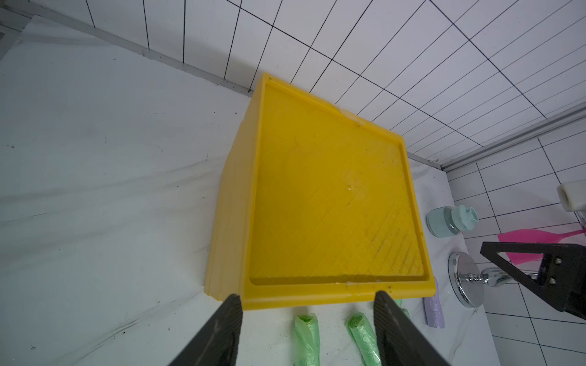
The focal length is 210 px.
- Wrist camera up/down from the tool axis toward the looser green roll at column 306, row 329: down
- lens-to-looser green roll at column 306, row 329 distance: 12.6 inches
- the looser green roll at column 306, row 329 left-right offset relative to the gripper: right 0.2 inches
